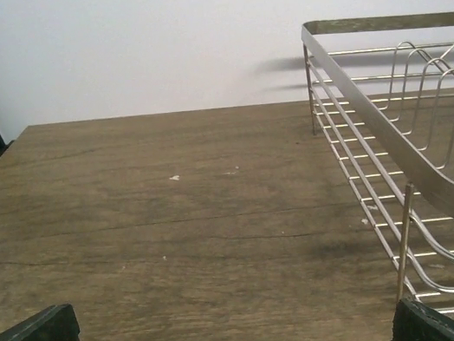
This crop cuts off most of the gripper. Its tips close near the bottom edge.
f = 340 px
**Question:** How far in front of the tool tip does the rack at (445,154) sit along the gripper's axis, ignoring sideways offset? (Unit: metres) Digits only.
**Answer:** 0.256

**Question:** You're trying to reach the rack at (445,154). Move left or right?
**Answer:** right

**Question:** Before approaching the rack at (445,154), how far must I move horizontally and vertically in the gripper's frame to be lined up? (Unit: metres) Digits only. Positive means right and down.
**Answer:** [0.215, 0.028]

